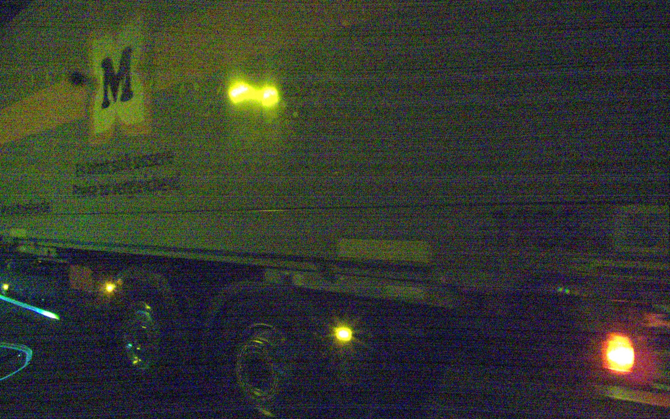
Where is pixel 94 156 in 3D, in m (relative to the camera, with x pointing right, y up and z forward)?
(-2.25, 0.53, 3.20)

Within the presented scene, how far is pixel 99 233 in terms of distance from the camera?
313 centimetres

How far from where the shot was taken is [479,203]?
135 cm

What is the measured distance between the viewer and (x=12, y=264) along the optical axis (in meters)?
4.67

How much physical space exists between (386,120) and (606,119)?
2.86 feet

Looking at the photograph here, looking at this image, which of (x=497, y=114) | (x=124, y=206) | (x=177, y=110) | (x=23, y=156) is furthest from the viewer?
(x=23, y=156)

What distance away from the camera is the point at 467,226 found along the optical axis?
136 centimetres

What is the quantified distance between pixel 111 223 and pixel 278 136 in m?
2.00

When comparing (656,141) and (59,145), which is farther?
(59,145)

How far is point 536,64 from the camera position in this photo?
121 centimetres

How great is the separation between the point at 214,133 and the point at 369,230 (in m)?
1.31

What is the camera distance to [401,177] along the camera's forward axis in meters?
1.52

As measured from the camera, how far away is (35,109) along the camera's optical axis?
3.95 metres

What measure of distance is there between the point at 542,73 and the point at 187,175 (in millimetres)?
2197

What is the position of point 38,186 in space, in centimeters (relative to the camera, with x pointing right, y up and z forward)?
(-338, 32, 390)

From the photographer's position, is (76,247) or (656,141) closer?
(656,141)

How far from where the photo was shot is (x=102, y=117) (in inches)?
124

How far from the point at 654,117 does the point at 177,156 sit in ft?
8.60

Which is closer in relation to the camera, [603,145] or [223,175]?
[603,145]

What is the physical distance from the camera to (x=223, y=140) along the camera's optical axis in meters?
2.29

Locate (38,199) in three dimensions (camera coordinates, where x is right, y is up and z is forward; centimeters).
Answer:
(-335, 17, 387)

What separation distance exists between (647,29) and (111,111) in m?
3.57

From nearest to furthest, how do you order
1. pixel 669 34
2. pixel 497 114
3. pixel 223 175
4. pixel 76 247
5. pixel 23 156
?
1. pixel 669 34
2. pixel 497 114
3. pixel 223 175
4. pixel 76 247
5. pixel 23 156
